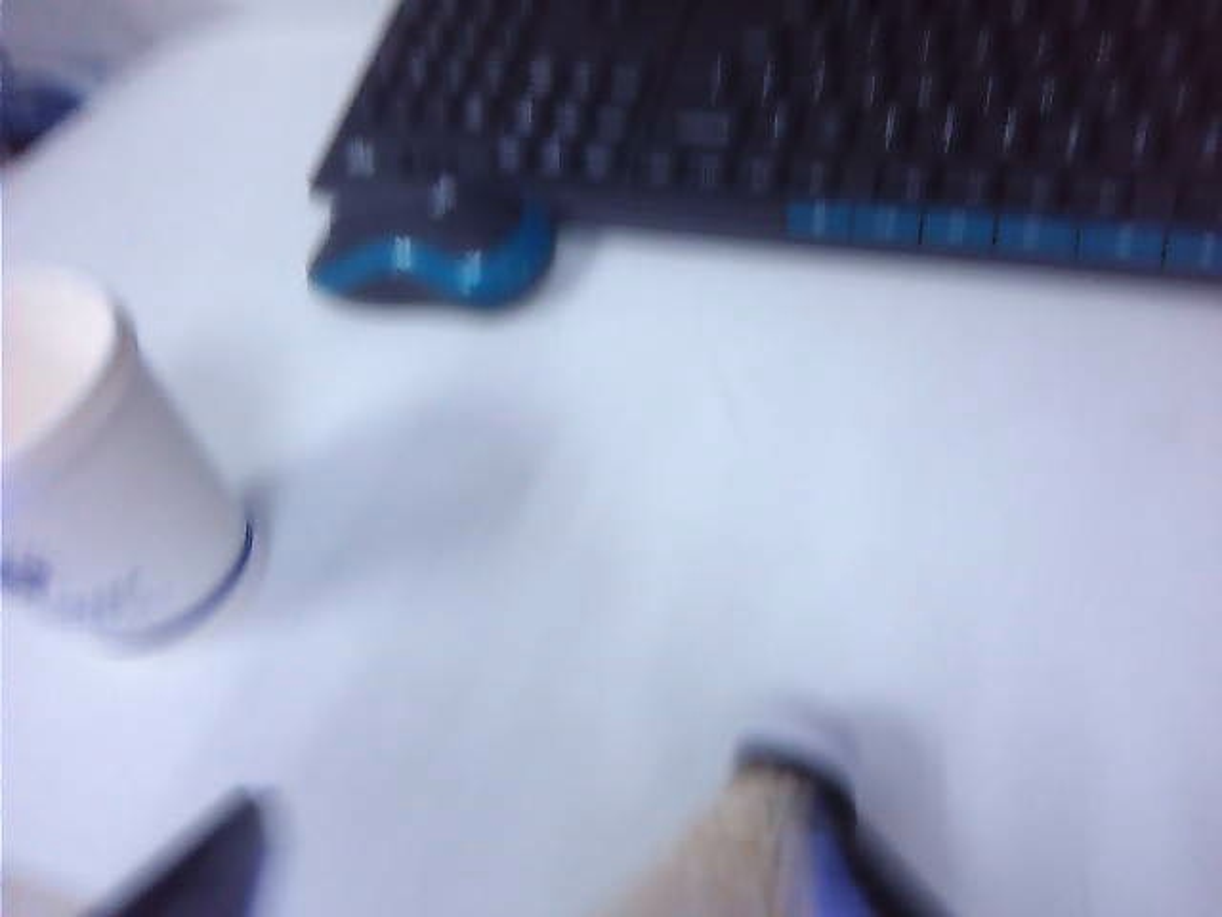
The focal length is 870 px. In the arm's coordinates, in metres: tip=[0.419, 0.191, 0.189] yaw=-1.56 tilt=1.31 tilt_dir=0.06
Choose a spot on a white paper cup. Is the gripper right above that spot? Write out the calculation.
White paper cup: pixel (125, 530)
Going straight down, the gripper lands: below the image
Error right in the image ≈ -0.118 m
Error up in the image ≈ 0.086 m
Image right, in the arm's axes = (cos(yaw), sin(yaw)) = (cos(-1.56), sin(-1.56)) = (0.011, -1.000)
Image up, in the arm's axes = (-sin(yaw), cos(yaw)) = (1.000, 0.011)
Move = error right × image right + error up × image up = -0.118 × (0.011, -1.000) + 0.086 × (1.000, 0.011) = (0.085, 0.119) m
Target = tip + move = (0.419, 0.191) + (0.085, 0.119) = (0.504, 0.310) m
Length of the move = √(0.085² + 0.119²) = 0.146 m
Lined up (within 0.02 m)? 0.146 ≥ 0.02, so no
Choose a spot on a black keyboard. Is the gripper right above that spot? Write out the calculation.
Black keyboard: pixel (1045, 132)
Going straight down, the gripper lands: below the image
Error right in the image ≈ 0.132 m
Error up in the image ≈ 0.234 m
Image right, in the arm's axes = (cos(yaw), sin(yaw)) = (cos(-1.56), sin(-1.56)) = (0.011, -1.000)
Image up, in the arm's axes = (-sin(yaw), cos(yaw)) = (1.000, 0.011)
Move = error right × image right + error up × image up = 0.132 × (0.011, -1.000) + 0.234 × (1.000, 0.011) = (0.235, -0.129) m
Target = tip + move = (0.419, 0.191) + (0.235, -0.129) = (0.654, 0.062) m
Length of the move = √(0.235² + (-0.129)²) = 0.268 m
Lined up (within 0.02 m)? 0.268 ≥ 0.02, so no
